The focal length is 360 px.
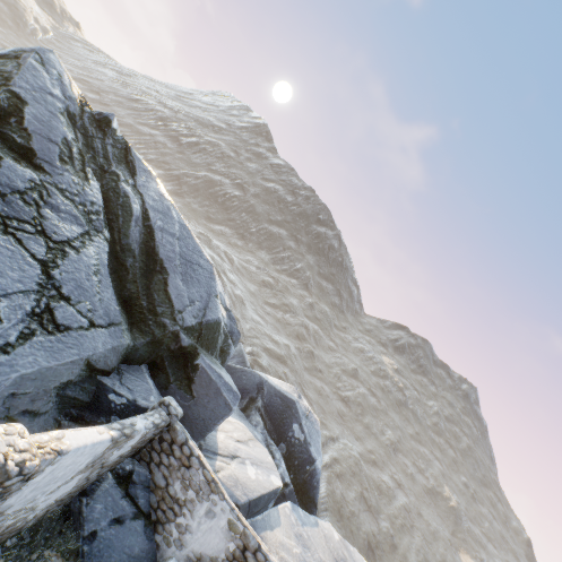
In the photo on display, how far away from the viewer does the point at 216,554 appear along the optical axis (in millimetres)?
9574

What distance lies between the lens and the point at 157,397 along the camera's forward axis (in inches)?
460

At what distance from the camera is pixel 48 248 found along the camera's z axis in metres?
8.97

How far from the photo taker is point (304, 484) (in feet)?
59.5

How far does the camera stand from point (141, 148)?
7363 cm

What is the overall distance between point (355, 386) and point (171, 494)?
57733mm

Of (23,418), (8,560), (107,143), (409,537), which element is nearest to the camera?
(8,560)

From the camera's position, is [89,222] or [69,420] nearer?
[69,420]

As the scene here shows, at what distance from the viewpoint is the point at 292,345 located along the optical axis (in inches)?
2146

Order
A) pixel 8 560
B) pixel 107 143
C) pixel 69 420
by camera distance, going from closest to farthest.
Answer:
pixel 8 560 < pixel 69 420 < pixel 107 143

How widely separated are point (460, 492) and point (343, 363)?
1263 inches

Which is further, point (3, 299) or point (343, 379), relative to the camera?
point (343, 379)

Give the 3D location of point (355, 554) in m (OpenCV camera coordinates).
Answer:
(3.26, 12.12, 16.85)

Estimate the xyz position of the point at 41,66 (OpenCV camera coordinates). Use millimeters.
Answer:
(-8058, -7216, 11451)

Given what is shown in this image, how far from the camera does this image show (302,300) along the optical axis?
76037mm

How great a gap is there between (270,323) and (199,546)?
44736 mm

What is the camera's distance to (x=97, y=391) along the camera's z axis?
34.2 ft

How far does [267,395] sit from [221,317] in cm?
679

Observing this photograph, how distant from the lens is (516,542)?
77.4 m

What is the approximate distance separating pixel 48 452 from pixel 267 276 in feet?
213

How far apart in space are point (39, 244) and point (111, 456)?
538 cm

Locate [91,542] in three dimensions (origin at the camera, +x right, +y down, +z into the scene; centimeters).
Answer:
(-446, 607, 854)
